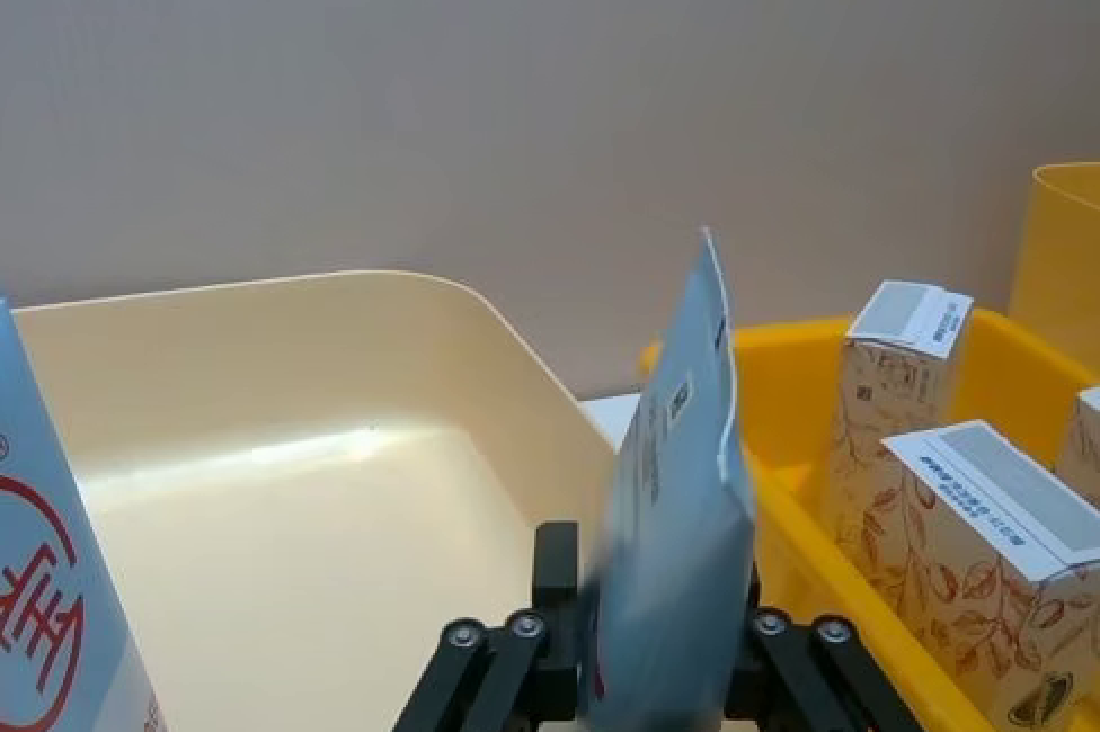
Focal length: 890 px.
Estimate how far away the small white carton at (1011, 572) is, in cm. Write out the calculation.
Physical size ≈ 7.9 cm
Endpoints: (897, 437), (1097, 672)
Size in the image = √((1097 - 897)² + (672 - 437)²) = 309 px
Distance = focal length × physical size / size in the image = 890 × 7.9 / 309 = 22.8 cm
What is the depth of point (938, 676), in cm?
21.4
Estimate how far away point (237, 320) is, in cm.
36.0
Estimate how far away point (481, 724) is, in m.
0.140
